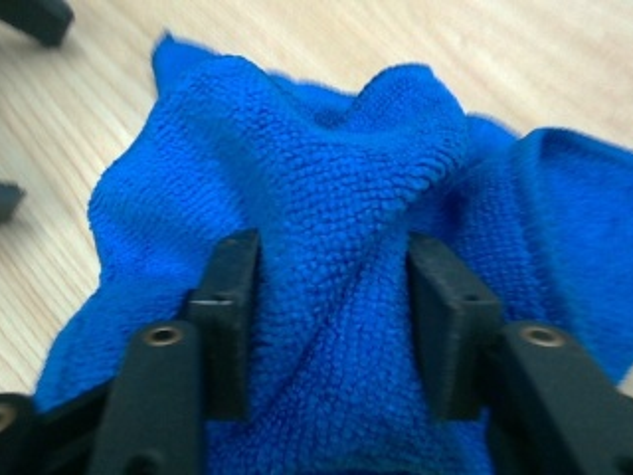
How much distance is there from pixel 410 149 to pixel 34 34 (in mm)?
188

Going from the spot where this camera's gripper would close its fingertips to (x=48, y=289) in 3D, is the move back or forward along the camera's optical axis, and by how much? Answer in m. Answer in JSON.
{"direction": "forward", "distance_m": 0.025}

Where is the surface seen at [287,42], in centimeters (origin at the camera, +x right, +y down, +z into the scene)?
(-1.3, -9.0, 19.7)

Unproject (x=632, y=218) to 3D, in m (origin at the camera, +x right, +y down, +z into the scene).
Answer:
(0.096, -0.006, 0.136)

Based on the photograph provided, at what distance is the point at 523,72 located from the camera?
189 mm

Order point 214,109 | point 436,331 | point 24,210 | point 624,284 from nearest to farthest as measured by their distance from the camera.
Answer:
point 436,331 < point 214,109 < point 624,284 < point 24,210

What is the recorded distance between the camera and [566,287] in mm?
97

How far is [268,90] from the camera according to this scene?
10.3cm

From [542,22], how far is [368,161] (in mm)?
169

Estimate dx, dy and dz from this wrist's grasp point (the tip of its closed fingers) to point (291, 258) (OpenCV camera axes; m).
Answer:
(-0.007, -0.002, -0.025)

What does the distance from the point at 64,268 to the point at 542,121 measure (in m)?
0.188

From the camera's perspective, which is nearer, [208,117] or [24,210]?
[208,117]

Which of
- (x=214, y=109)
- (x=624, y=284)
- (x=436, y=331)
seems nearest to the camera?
(x=436, y=331)

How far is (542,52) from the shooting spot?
0.640ft

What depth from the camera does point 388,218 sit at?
0.089 metres

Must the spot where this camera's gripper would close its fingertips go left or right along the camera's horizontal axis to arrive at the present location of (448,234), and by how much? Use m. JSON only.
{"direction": "right", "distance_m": 0.033}

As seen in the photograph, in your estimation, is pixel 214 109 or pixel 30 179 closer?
pixel 214 109

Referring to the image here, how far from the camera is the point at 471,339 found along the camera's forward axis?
7.2 centimetres

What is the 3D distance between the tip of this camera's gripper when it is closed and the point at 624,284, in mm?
84

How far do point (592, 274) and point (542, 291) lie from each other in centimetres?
3.8

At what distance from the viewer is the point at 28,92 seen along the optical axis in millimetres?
181

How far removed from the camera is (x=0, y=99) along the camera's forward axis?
0.584 feet

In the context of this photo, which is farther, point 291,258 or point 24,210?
point 24,210

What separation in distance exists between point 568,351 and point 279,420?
5.2 centimetres

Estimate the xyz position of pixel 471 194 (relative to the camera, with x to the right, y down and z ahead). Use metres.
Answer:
(0.040, -0.011, 0.114)

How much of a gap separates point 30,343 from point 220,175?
8.5 cm

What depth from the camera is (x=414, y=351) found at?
0.287 ft
